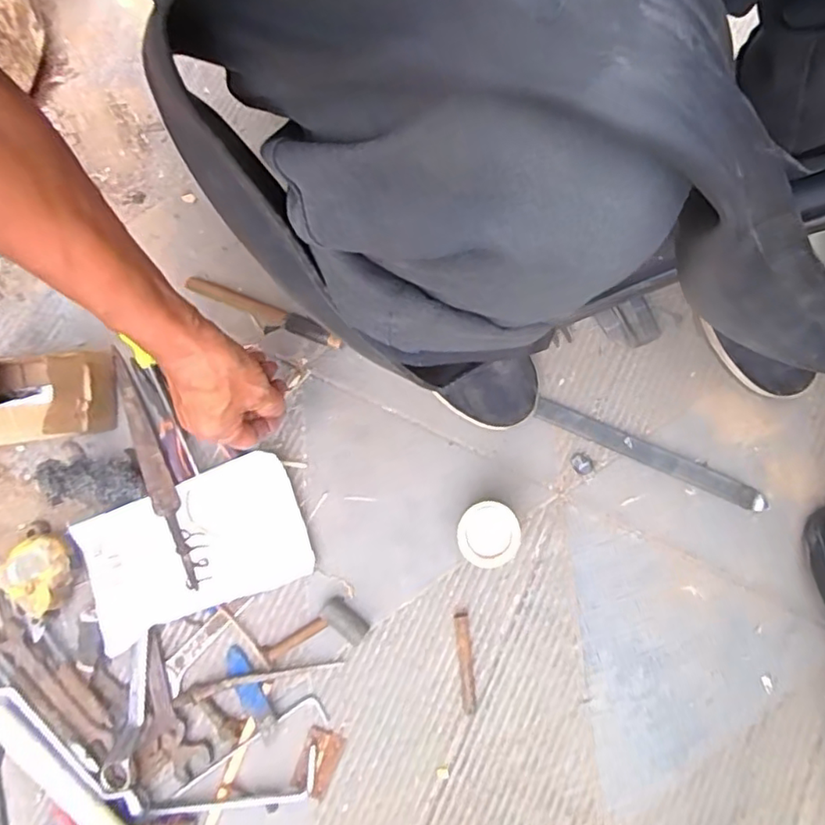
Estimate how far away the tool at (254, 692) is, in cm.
53.6
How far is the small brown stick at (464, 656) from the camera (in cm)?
54.1
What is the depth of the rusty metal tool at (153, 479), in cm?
57.7
